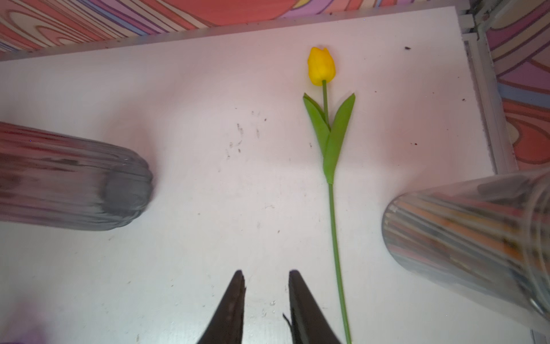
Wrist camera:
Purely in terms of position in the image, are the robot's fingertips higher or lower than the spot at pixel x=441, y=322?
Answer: Higher.
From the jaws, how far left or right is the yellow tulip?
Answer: 6.9 centimetres right.
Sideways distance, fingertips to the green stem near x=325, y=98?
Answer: 7.8 centimetres right.
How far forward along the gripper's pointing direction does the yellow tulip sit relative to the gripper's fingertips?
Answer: 22.8 centimetres.
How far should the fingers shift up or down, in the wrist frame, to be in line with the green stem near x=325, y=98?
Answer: 5.4 centimetres up.
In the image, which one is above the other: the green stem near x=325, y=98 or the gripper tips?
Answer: The green stem near x=325, y=98.
